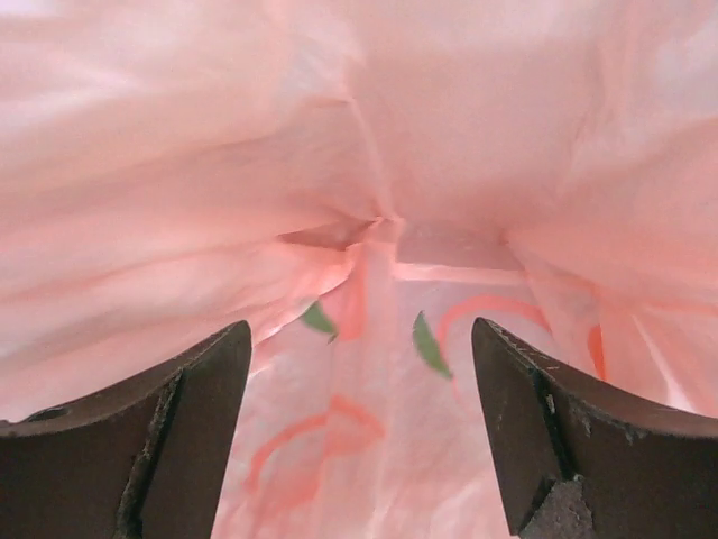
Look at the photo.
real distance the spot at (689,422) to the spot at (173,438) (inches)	3.6
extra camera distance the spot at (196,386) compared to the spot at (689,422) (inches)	1.5
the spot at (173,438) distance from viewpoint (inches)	3.5
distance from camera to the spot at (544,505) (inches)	3.5
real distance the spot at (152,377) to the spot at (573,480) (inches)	3.3
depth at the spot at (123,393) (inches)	3.3
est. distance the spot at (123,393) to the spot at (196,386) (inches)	0.7
